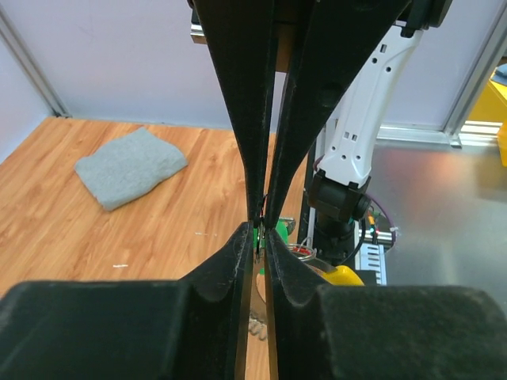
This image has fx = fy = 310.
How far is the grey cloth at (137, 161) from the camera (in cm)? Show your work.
True size: about 18.9 cm
Endpoints: (89, 190), (168, 143)
Apparent size = sqrt((168 - 89)^2 + (190 - 143)^2) = 92 px
Distance = focal length * true size / apparent size = 310 * 18.9 / 92 = 63.7 cm
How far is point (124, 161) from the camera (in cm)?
66.9
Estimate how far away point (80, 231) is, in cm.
58.1
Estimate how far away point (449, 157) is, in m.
0.653
